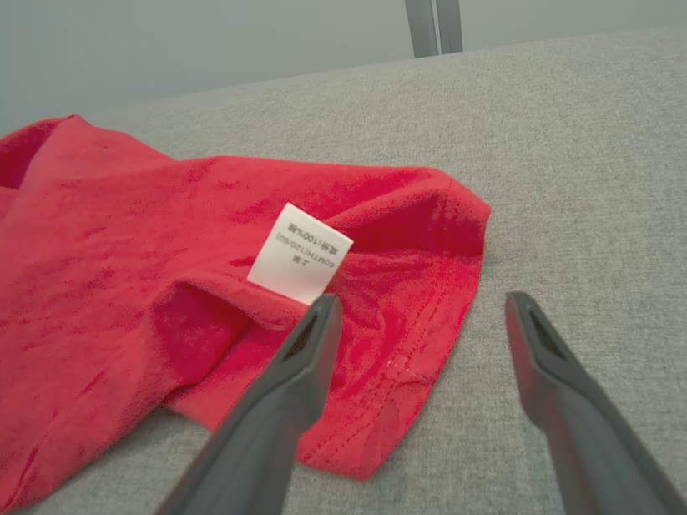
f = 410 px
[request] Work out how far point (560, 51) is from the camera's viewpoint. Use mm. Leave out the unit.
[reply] 282
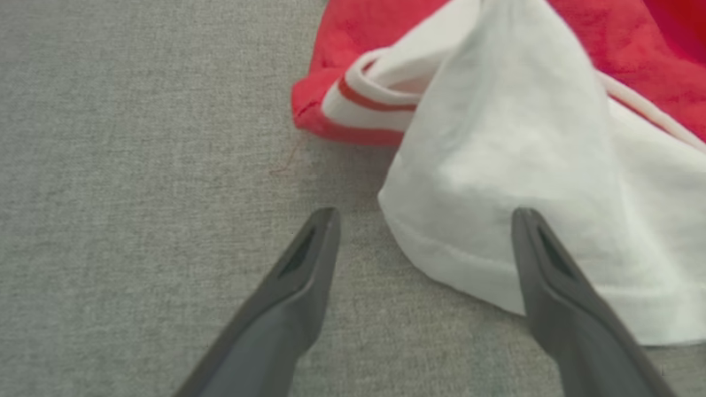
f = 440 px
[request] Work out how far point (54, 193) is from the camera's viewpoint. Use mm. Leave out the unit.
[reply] 145
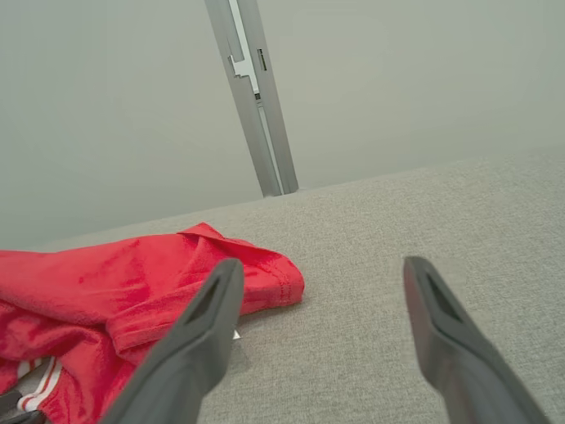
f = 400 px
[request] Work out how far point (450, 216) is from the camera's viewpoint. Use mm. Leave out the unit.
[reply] 353
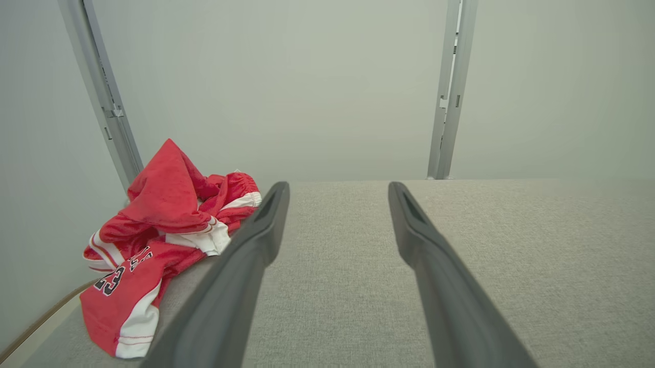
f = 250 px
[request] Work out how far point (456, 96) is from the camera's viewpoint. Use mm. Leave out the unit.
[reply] 718
